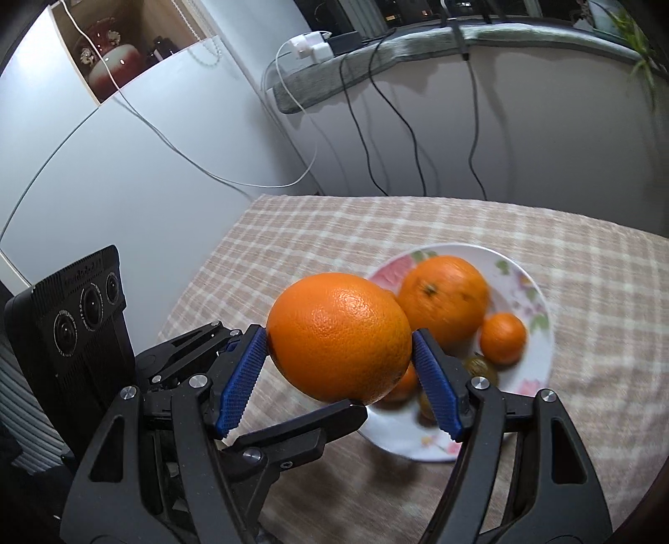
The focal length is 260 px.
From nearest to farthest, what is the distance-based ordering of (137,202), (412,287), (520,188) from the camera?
(412,287) < (137,202) < (520,188)

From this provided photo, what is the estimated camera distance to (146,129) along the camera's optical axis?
32.9 cm

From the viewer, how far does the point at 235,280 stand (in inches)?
15.15

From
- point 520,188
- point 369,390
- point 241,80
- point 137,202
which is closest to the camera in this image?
point 369,390

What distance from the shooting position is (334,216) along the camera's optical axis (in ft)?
1.22

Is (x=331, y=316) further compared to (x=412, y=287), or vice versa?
(x=412, y=287)

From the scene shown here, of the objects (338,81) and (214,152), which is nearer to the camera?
(338,81)

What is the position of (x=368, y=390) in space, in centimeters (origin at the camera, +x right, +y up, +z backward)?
(1.3, -5.3, -10.0)

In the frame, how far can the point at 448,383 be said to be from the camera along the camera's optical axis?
79mm

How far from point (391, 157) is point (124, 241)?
0.55 m

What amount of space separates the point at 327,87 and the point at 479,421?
1.736 feet

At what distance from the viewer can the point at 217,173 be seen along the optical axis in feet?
1.56

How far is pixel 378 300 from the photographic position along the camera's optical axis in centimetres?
11.2

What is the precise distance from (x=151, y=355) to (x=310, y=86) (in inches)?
20.26

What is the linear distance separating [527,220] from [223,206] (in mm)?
535

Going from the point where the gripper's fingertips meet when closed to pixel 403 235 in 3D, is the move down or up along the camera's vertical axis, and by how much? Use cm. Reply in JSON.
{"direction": "up", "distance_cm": 7.0}

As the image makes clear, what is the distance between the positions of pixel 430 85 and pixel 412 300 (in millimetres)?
363

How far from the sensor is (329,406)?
0.308 feet

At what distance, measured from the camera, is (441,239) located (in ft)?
0.88

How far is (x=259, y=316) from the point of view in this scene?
31.8cm

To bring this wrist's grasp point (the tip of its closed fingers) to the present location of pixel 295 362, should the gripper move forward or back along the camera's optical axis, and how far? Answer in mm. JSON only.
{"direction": "back", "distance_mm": 25}

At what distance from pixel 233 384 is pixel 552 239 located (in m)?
0.30

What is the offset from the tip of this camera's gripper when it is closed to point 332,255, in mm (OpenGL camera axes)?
(-6, 48, -200)

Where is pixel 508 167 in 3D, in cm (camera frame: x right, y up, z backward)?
(30.9, 17.4, -36.4)

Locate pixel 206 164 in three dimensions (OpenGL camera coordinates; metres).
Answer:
(-0.264, 0.203, -0.450)

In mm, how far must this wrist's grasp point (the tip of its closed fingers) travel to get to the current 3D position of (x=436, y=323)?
71

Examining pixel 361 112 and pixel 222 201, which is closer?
pixel 361 112
